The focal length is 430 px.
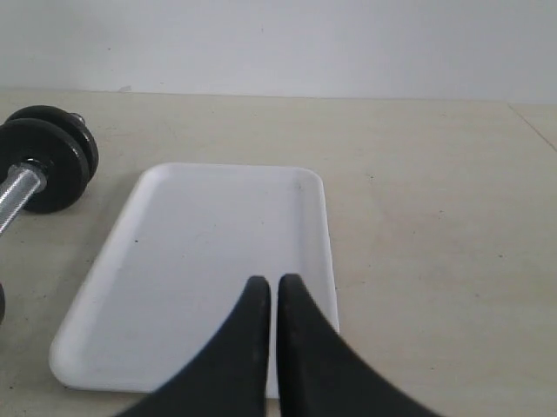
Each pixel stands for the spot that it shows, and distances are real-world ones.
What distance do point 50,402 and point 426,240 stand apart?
32.2cm

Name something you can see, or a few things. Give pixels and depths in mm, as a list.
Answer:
- tray [208,261]: 370 mm

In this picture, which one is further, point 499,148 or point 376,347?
point 499,148

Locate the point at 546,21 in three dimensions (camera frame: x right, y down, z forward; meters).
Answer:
(0.371, -0.234, 0.596)

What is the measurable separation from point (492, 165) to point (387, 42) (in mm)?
229

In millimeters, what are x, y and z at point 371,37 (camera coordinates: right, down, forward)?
(132, -217, 610)

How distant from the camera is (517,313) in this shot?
335 millimetres

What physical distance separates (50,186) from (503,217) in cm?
43.9

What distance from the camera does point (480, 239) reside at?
40.6 cm

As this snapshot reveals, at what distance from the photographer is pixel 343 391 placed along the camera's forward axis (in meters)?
0.07

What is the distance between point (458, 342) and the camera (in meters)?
0.31

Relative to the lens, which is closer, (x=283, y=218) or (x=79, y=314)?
(x=79, y=314)

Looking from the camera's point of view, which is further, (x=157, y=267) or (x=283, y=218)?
(x=283, y=218)

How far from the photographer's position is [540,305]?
34.2 centimetres

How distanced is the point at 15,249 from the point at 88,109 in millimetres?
293

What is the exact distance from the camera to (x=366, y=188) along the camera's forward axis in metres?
0.47

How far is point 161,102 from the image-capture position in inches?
25.10

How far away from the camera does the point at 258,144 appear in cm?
54.3
